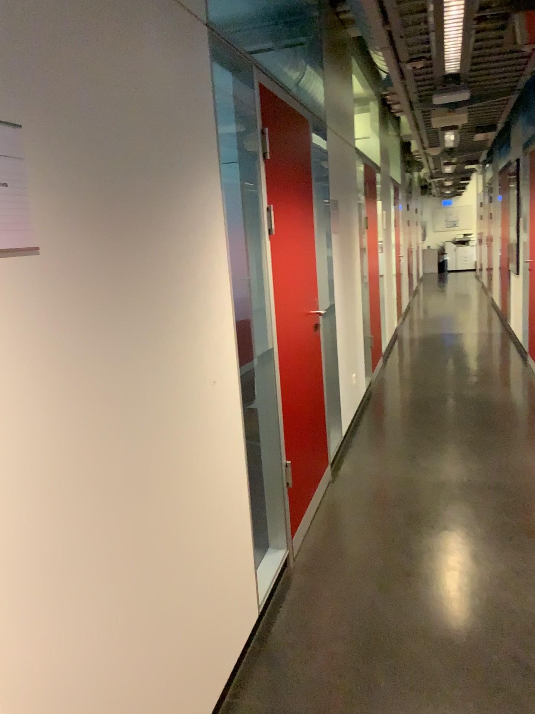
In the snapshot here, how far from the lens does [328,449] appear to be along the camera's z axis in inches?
148

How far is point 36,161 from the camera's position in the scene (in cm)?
107

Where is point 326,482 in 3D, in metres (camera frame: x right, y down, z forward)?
(0.36, 0.80, 3.56)

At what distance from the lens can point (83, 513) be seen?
1209 millimetres

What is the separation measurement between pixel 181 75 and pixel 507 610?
2224mm

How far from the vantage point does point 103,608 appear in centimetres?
126

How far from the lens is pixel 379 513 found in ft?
10.4

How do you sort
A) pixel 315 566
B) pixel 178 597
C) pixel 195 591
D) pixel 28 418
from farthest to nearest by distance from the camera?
1. pixel 315 566
2. pixel 195 591
3. pixel 178 597
4. pixel 28 418

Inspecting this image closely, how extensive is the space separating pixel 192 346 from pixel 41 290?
690mm

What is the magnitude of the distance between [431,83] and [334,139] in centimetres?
73

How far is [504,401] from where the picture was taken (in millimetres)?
4953

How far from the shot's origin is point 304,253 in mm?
3217

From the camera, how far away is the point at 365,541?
2.88 metres

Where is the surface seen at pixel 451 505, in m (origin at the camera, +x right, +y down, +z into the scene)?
(0.99, 0.83, 3.18)

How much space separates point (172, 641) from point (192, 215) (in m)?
1.19

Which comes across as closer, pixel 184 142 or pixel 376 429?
pixel 184 142

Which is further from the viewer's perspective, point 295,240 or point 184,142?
point 295,240

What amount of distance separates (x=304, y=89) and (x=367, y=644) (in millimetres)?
3052

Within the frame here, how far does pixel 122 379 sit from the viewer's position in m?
1.37

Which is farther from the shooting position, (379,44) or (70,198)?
(379,44)

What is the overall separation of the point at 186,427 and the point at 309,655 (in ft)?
3.42

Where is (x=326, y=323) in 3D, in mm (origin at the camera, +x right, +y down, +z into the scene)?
(371, -159, 3688)

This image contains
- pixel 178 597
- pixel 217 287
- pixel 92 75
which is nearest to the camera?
pixel 92 75
